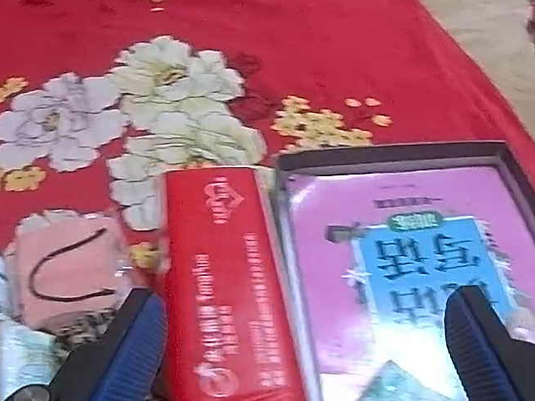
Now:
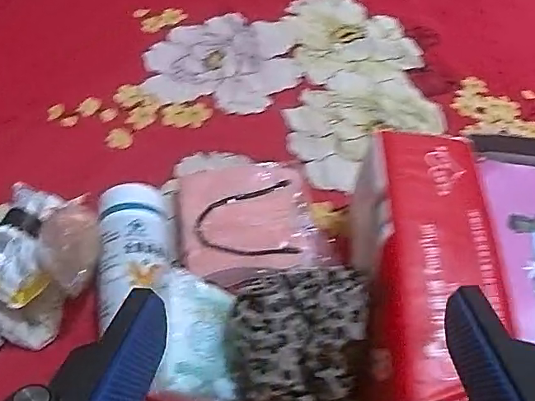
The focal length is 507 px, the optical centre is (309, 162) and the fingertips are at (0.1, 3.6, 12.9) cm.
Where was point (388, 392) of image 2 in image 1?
out of view
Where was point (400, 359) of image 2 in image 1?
[178, 381]
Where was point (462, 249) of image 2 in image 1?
[237, 272]
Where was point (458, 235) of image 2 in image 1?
[234, 259]
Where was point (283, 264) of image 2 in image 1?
[101, 305]
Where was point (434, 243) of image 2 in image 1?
[207, 271]
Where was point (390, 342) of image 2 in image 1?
[171, 366]
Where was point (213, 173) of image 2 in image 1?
[44, 230]
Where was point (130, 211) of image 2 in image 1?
out of view
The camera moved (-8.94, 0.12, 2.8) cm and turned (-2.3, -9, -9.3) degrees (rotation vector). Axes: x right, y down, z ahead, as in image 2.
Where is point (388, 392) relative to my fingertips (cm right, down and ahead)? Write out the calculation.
Match in image 1: out of view, so can't triangulate
Estimated depth ~ 22.0 cm
Right of the camera ~ 3.7 cm
Down from the camera ~ 10.9 cm
Offset = (right, down, depth) - fingertips = (3.7, 10.9, 22.0) - (0.1, 3.6, 12.9) = (3.6, 7.3, 9.1) cm
Between the fingers? no
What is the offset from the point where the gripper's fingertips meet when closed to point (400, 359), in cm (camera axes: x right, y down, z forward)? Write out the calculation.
Match in image 1: (178, 381)
Lens distortion: too large to triangulate
Estimated depth ~ 22.3 cm
Right of the camera ~ 4.3 cm
Down from the camera ~ 9.3 cm
Offset = (right, down, depth) - fingertips = (4.3, 9.3, 22.3) - (0.1, 3.6, 12.9) = (4.2, 5.7, 9.4) cm
Between the fingers? no
